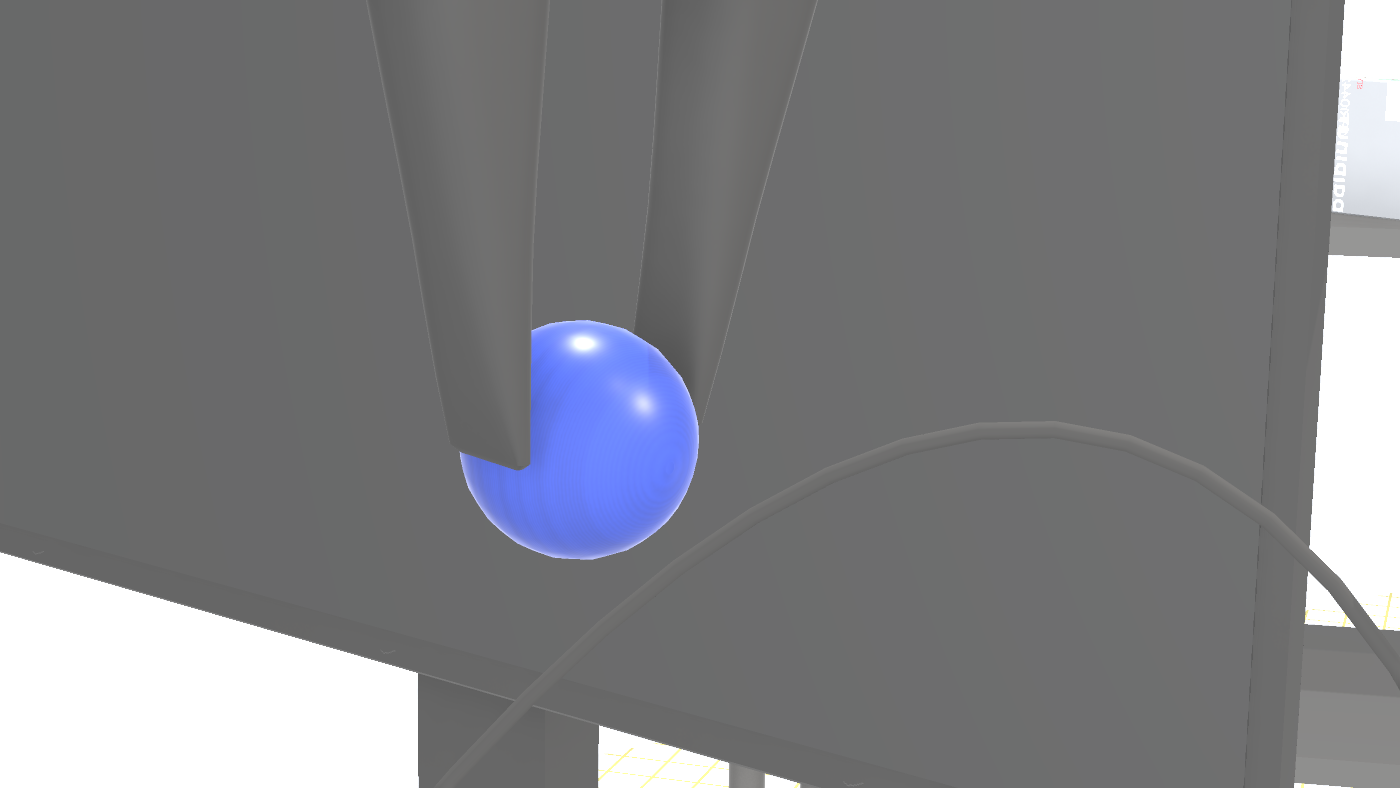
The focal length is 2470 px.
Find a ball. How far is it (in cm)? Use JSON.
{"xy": [593, 446], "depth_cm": 39.1}
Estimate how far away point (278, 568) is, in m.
0.806
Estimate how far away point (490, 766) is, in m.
0.771
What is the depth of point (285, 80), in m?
0.770
